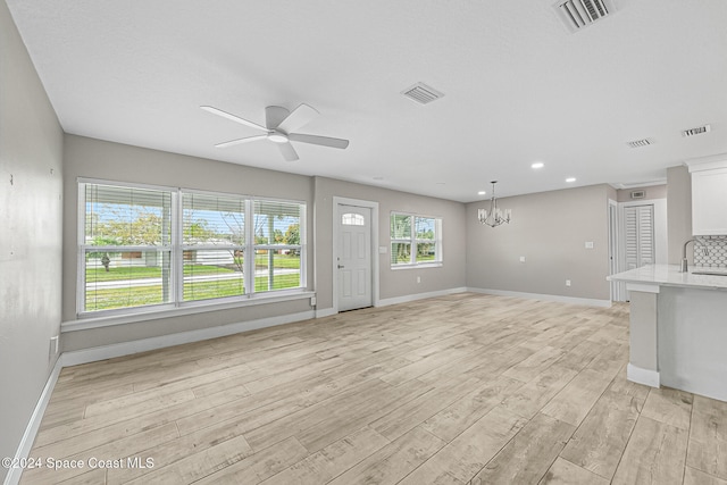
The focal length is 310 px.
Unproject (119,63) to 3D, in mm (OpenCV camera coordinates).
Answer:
(-1653, -1217, 2094)

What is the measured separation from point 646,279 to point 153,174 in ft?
17.5

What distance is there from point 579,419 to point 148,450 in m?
2.88

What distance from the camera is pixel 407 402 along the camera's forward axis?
2.45 m

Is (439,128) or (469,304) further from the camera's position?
(469,304)

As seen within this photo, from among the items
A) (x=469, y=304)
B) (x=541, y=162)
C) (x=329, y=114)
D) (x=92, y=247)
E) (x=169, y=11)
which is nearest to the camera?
(x=169, y=11)

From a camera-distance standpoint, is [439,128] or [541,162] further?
[541,162]

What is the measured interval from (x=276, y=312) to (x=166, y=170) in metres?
2.51

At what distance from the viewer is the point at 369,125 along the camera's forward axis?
3.15 m

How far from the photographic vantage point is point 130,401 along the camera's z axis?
2.50 m

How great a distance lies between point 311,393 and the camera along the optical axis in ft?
8.57

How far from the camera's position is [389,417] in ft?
7.36

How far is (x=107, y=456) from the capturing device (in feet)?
6.11

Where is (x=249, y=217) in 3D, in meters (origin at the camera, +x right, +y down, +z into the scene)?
(-1.74, -0.38, 4.70)

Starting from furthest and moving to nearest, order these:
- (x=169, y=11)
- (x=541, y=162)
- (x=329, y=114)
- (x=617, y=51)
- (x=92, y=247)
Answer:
(x=541, y=162), (x=92, y=247), (x=329, y=114), (x=617, y=51), (x=169, y=11)

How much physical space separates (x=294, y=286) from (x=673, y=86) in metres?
4.97

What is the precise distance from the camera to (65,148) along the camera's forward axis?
3.32 metres

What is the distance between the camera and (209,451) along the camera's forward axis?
6.18ft

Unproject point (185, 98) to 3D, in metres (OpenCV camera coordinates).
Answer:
(-1.48, -1.20, 2.57)

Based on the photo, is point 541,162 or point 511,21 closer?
point 511,21

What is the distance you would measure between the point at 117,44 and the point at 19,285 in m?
1.56

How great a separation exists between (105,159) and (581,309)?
778 cm

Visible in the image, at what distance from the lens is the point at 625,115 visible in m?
2.88
